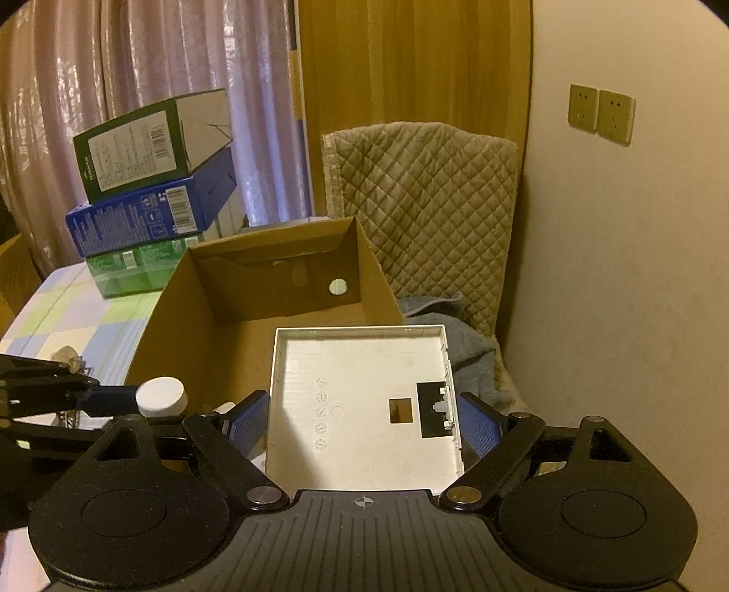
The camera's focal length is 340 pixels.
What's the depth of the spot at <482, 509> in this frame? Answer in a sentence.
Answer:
In camera coordinates, the spot at <482, 509> has a depth of 5.4 centimetres.
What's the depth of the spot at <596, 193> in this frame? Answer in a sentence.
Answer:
In camera coordinates, the spot at <596, 193> has a depth of 49.4 centimetres.
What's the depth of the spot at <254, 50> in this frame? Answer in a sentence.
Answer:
In camera coordinates, the spot at <254, 50> has a depth of 103.5 centimetres.
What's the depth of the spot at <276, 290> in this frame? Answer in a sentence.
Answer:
In camera coordinates, the spot at <276, 290> has a depth of 42.7 centimetres.
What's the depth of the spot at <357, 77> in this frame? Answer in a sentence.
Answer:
In camera coordinates, the spot at <357, 77> has a depth of 53.6 centimetres.
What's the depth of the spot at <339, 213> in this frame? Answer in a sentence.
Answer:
In camera coordinates, the spot at <339, 213> has a depth of 64.8 centimetres.
